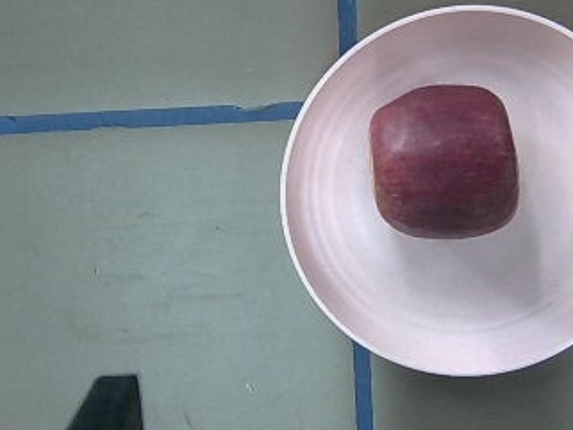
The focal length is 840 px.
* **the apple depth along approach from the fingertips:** 22.3 centimeters
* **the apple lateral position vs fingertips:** 3.4 centimeters to the right
